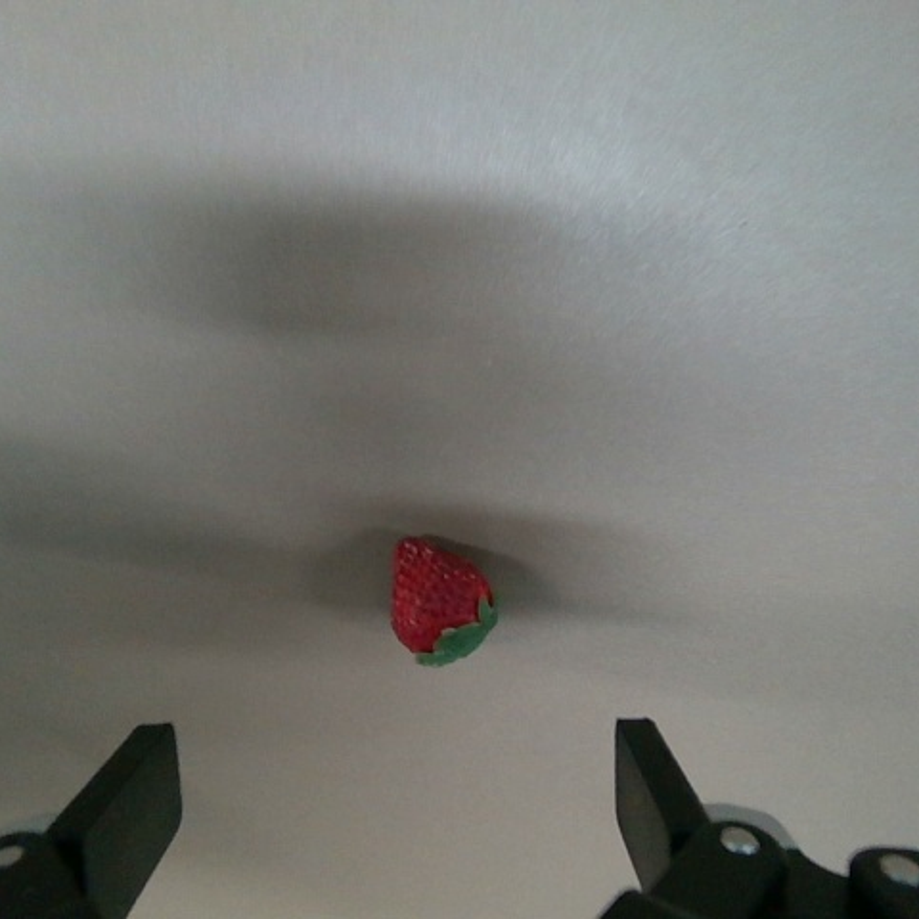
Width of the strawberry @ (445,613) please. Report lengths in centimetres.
3.0 cm.
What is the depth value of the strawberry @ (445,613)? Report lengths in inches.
8.3 in.
